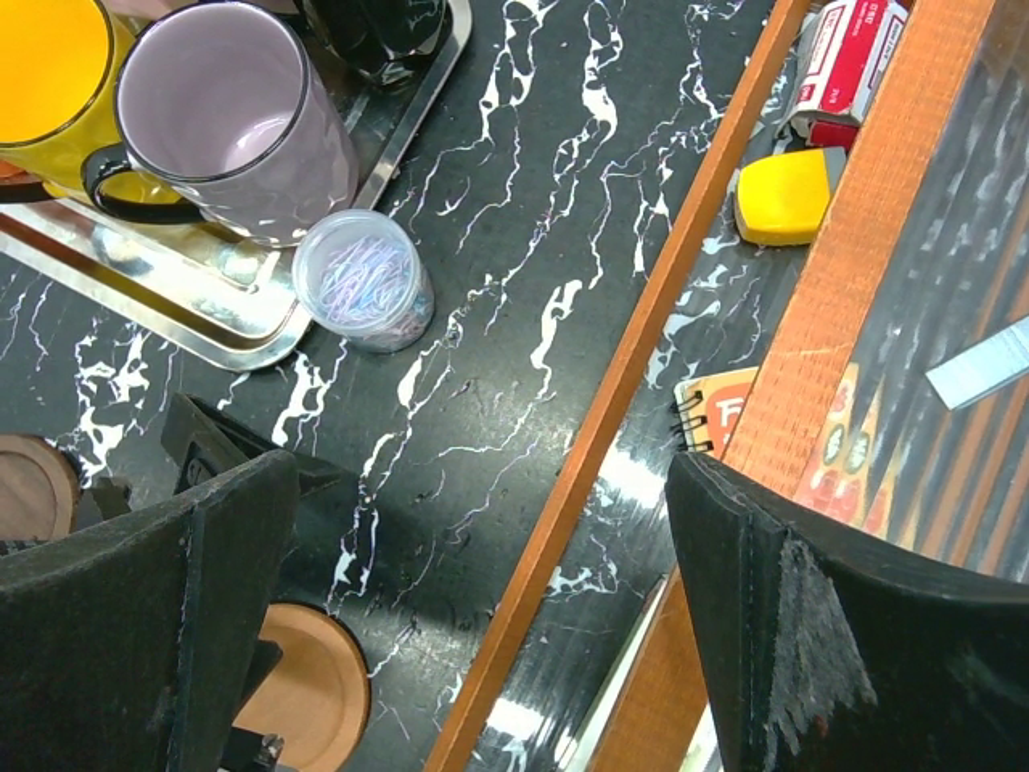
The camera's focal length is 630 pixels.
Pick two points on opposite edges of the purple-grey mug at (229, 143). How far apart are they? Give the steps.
True size ≈ 8.6 cm
Edges: (191, 202), (299, 40)
Size in pixels = sqrt((299 - 191)^2 + (202 - 40)^2) = 195 px
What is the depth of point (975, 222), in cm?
17.2
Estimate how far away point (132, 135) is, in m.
0.277
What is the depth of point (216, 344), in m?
0.341
